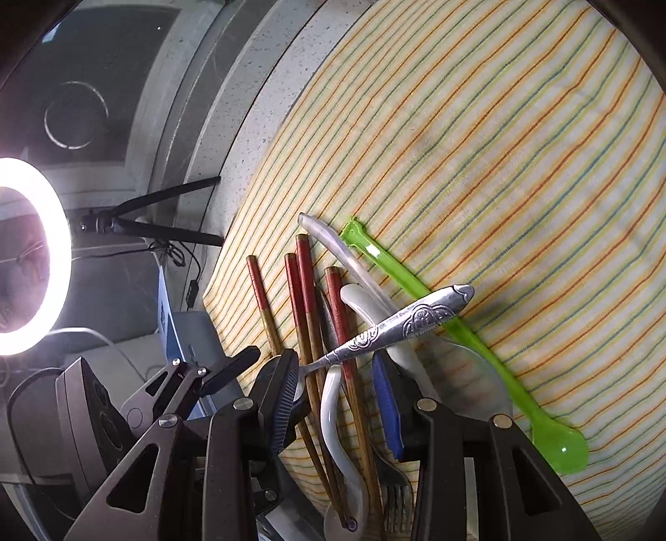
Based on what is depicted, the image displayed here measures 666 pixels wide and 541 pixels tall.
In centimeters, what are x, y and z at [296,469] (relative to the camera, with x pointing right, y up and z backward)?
(-3.8, -17.5, -20.4)

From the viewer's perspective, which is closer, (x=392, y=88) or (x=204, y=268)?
(x=392, y=88)

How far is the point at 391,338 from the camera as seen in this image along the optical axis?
103mm

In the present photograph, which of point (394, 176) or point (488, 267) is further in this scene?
point (394, 176)

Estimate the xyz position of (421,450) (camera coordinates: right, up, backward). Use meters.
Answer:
(0.026, -0.048, -0.063)

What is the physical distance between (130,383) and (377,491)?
0.592 m

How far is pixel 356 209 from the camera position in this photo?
12.8 cm

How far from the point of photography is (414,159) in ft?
0.332

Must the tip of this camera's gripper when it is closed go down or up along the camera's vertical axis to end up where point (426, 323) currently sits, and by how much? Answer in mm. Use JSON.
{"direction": "up", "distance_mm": 24}

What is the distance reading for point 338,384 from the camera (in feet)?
0.446

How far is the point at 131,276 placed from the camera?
37.2 centimetres

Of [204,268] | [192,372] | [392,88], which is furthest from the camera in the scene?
[204,268]

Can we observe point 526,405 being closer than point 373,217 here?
Yes

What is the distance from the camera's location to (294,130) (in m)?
0.151

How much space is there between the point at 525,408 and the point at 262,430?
0.101m

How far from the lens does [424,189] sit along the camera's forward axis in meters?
0.101

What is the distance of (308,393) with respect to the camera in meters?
0.155

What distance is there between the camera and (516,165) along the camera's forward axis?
7.1 centimetres

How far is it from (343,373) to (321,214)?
9.0 cm

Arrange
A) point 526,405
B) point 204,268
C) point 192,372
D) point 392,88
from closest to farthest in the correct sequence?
1. point 526,405
2. point 392,88
3. point 192,372
4. point 204,268

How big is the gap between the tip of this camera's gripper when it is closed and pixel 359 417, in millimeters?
36

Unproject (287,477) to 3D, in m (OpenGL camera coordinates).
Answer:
(-0.051, -0.204, -0.222)

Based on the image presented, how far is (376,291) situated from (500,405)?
7.9 cm

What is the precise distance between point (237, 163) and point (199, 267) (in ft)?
0.649

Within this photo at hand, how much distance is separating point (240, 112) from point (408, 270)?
30.1 centimetres

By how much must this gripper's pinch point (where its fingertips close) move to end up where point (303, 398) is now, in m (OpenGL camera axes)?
(-0.022, -0.036, -0.030)

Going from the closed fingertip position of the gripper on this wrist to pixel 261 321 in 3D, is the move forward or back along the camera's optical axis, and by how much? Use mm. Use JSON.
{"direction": "forward", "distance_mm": 71}
